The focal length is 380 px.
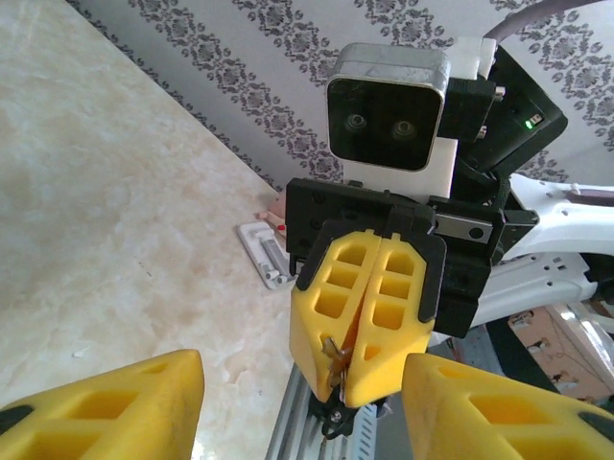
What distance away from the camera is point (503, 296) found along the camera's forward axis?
16.57 inches

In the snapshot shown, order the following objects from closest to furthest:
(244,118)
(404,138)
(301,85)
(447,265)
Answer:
1. (404,138)
2. (447,265)
3. (301,85)
4. (244,118)

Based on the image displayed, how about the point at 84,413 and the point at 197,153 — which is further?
the point at 197,153

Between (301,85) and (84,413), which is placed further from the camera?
(301,85)

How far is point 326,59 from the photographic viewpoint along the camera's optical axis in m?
0.635

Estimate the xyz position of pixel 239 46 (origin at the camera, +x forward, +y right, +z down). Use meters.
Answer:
(0.658, -0.107, -0.328)

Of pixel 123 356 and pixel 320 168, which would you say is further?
pixel 320 168

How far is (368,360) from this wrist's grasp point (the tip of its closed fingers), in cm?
3.9

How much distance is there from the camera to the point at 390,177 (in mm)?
185

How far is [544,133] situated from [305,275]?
0.554ft

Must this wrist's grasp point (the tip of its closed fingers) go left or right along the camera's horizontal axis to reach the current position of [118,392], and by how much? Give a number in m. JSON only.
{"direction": "left", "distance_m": 0.036}

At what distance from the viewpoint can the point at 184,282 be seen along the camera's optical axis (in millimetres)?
455

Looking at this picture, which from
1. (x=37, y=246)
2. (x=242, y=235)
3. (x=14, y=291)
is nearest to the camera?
(x=14, y=291)

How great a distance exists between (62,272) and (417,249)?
1.159 feet

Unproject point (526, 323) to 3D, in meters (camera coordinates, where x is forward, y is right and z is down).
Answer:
(0.668, 0.403, 0.161)

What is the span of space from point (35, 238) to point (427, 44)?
59.4cm

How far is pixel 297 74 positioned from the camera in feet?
2.162

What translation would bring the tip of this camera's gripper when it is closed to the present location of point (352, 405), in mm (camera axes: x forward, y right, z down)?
(32, 17, 24)

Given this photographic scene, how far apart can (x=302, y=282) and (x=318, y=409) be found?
1.280 feet

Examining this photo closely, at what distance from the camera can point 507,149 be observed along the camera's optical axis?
216 mm

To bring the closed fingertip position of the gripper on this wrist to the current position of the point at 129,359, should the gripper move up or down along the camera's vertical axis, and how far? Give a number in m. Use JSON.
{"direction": "down", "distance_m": 0.088}

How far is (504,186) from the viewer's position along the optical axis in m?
0.252

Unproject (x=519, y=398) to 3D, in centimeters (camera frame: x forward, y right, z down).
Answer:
(7.0, 4.1, 3.1)

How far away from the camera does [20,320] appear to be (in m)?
0.319

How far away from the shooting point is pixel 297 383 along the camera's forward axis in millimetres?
479

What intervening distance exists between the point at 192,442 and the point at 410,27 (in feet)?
2.129

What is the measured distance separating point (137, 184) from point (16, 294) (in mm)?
205
